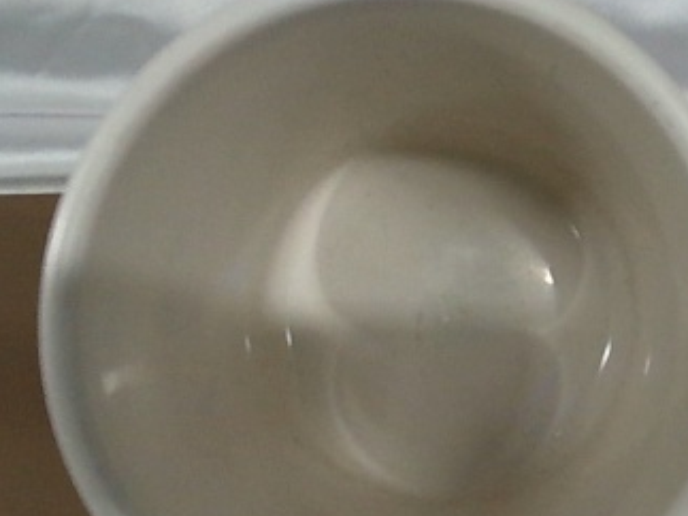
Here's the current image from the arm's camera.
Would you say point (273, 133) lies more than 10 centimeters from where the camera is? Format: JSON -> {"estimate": true}
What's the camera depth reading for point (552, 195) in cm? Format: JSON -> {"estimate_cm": 17.1}
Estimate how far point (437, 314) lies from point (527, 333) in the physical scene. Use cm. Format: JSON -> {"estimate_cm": 2.0}
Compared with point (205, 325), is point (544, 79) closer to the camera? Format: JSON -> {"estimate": true}
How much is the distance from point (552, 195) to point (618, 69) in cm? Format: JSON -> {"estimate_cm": 5.8}
